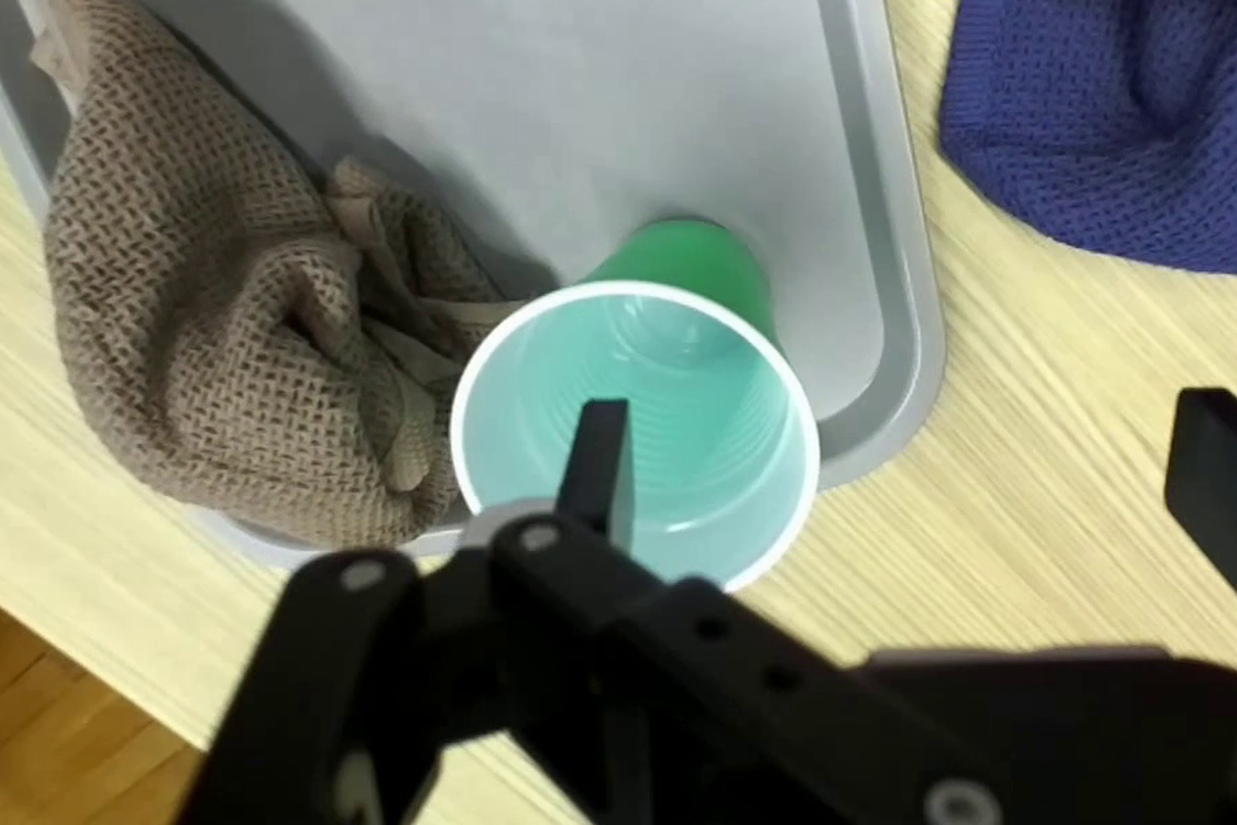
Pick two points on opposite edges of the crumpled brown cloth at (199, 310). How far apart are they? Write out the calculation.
Real size: about 10.4 cm
Endpoints: (107, 446), (300, 162)
Size in the image = sqrt((300 - 107)^2 + (446 - 162)^2) = 343 px
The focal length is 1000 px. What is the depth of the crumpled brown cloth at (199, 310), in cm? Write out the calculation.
Depth = focal length * real size / size in the image = 1000 * 10.4 / 343 = 30.3 cm
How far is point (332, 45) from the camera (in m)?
0.34
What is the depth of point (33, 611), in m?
0.45
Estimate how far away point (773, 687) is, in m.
0.08
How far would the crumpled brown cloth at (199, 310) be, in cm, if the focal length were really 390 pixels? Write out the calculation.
Depth = focal length * real size / size in the image = 390 * 10.4 / 343 = 11.8 cm
